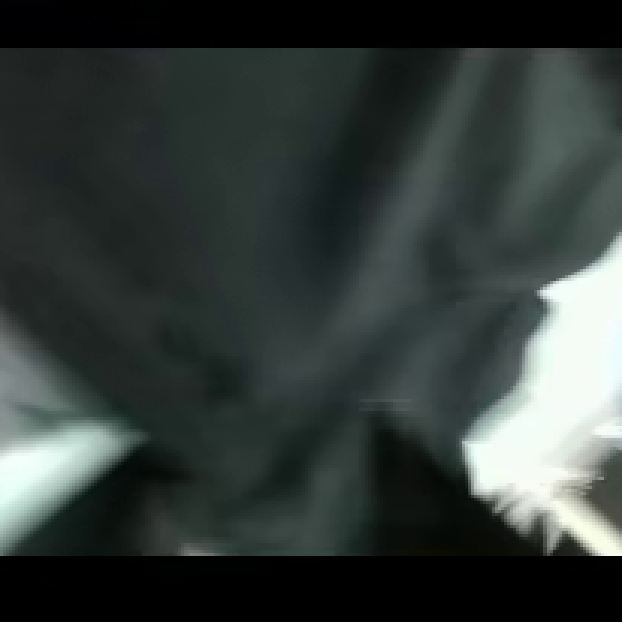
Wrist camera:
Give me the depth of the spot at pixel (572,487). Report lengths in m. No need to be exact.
About 0.57 m from the camera.

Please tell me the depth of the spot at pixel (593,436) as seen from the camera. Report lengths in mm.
Looks like 531 mm.

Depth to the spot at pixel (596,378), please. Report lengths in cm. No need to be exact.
That's 46 cm.

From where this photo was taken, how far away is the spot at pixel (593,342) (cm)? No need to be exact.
The camera is 42 cm from the spot at pixel (593,342).

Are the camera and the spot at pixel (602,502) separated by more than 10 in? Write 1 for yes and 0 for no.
1

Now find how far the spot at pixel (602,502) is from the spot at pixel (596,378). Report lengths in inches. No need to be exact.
Roughly 6 in in a straight line.

